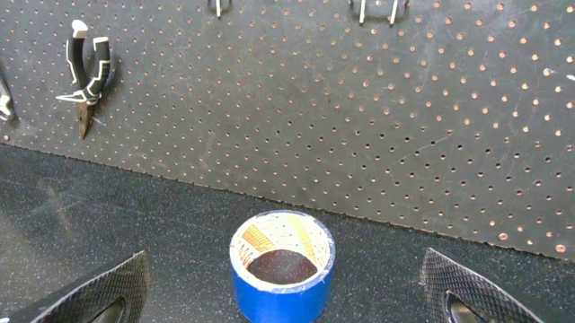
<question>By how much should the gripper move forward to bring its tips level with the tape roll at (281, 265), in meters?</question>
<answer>approximately 0.135 meters</answer>
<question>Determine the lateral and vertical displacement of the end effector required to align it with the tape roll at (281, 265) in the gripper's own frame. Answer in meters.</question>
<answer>left 0.007 meters / down 0.151 meters</answer>
